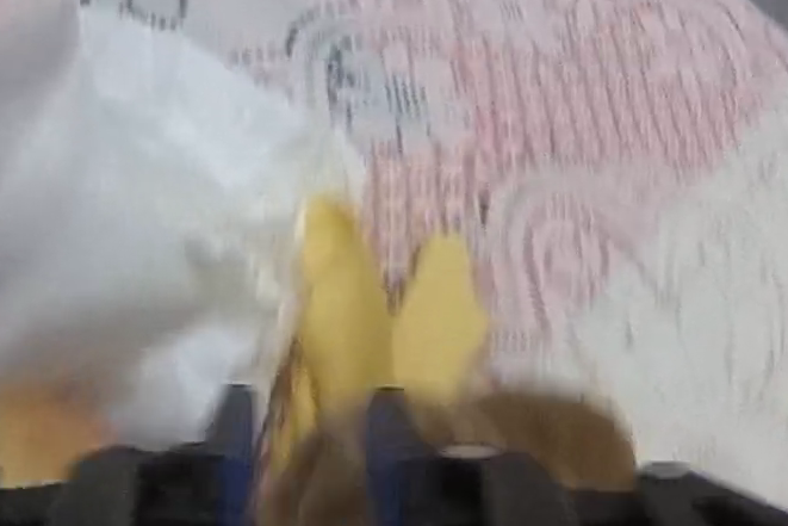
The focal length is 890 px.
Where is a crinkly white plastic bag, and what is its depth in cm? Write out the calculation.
Location: (125, 191)
Endpoints: (16, 382), (43, 15)
Span in the image = √((43 - 16)² + (382 - 15)²) = 368 px
Actual span ≈ 7.2 cm
Distance from the camera = focal length · actual span / span in the image = 890 · 7.2 / 368 = 17.4 cm
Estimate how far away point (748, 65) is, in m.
0.38
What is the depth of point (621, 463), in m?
0.21
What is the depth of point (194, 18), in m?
0.31
